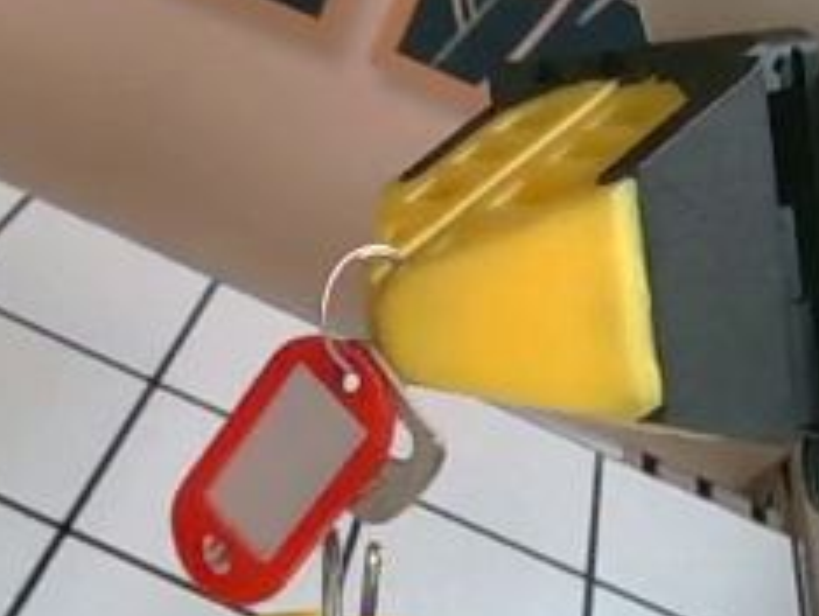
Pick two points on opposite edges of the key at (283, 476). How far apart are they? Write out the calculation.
True size ~ 3.9 cm
Opposite edges: (202, 591), (371, 355)
Size in pixels = sqrt((371 - 202)**2 + (591 - 355)**2) = 290 px
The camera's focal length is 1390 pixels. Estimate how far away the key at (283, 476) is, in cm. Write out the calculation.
Depth = focal length * true size / size in pixels = 1390 * 3.9 / 290 = 18.7 cm
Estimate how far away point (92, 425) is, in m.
0.553
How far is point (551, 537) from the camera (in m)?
0.594
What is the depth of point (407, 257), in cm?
19.8
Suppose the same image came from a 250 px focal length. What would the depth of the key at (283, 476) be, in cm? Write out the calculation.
Depth = focal length * true size / size in pixels = 250 * 3.9 / 290 = 3.4 cm
